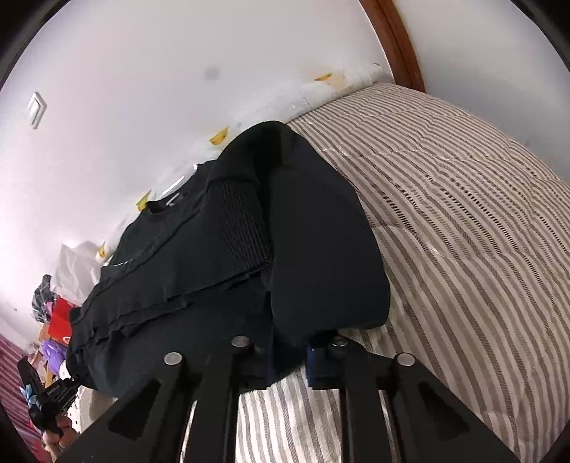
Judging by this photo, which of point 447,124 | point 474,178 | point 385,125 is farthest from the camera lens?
point 385,125

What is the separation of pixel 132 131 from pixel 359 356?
0.595 m

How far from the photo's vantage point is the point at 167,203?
0.400 metres

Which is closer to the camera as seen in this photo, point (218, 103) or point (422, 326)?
point (422, 326)

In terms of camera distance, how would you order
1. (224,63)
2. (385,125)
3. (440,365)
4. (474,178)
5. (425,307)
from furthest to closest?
(224,63)
(385,125)
(474,178)
(425,307)
(440,365)

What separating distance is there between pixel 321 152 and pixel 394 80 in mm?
362

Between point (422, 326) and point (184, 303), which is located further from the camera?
point (184, 303)

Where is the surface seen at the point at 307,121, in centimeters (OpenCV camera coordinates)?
(3.1, -22.5, 37.3)

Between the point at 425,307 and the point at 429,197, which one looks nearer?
the point at 425,307

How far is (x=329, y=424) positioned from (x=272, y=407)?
39mm

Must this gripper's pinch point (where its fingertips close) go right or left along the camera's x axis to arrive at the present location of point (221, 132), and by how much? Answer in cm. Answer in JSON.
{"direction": "left", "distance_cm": 15.8}

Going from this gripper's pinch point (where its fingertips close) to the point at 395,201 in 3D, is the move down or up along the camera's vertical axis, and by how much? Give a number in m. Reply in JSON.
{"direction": "up", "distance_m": 0.071}

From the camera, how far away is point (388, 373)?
6.0 cm

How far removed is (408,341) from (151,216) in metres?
0.463

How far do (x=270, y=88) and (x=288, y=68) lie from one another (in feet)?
0.210

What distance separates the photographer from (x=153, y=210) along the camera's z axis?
1.315 feet

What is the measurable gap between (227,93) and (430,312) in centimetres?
51.9

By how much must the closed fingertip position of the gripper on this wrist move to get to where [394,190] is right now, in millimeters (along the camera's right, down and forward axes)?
(96, -83, 57)

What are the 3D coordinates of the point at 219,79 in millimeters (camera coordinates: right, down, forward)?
(-157, -352, 369)

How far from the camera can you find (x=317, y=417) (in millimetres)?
96

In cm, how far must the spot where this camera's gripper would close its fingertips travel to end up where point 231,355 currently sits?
6.6

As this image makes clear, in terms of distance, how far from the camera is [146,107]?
14.02 inches

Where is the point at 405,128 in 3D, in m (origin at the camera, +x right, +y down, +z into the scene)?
(0.152, -0.148, 0.235)

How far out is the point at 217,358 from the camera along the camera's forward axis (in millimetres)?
65

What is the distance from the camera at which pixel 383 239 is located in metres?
0.158

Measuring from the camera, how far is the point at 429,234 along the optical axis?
145 mm

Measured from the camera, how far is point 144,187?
0.477 m
